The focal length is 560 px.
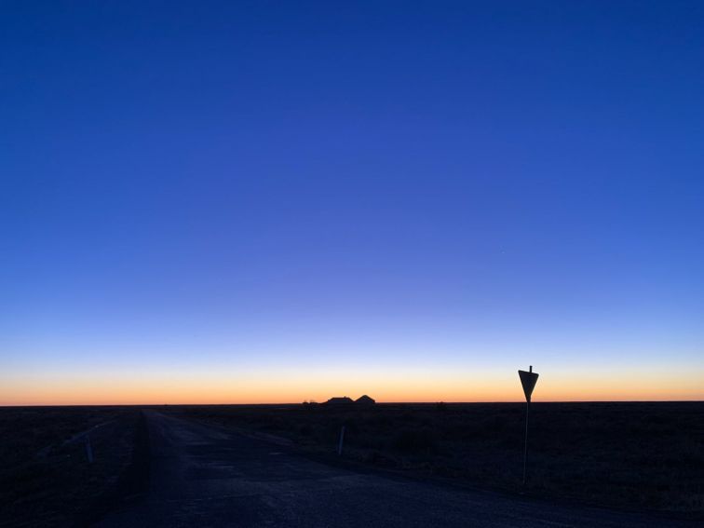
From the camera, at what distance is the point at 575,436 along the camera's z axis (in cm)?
3653

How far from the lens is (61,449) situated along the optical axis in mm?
30938

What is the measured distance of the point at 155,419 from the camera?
71.3 m

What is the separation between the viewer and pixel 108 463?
22344 millimetres

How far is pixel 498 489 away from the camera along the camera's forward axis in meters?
14.3

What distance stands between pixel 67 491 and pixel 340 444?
11801mm

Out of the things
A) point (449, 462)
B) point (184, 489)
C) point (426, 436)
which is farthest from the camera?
point (426, 436)

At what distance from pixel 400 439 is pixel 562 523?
22677 millimetres

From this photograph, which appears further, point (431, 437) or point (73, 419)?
point (73, 419)

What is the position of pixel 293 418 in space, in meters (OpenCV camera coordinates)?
(-6.98, 18.53, 67.62)

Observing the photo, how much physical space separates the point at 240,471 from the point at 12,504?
6.21 m

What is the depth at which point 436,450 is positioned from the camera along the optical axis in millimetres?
29719

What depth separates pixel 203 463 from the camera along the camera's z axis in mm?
20609

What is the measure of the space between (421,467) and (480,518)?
32.2 feet

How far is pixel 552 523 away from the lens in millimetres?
9438

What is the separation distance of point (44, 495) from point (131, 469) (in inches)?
194

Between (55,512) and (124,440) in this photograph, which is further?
(124,440)

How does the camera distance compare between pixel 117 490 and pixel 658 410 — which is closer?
pixel 117 490

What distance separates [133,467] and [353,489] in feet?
34.4

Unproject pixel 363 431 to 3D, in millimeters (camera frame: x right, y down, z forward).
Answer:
(919, 13232, 44531)

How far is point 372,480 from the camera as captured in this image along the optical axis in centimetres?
1533

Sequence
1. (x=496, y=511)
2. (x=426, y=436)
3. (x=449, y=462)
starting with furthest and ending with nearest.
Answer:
(x=426, y=436), (x=449, y=462), (x=496, y=511)

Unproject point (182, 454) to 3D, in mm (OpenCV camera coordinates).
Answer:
(-7259, 8153, 24094)
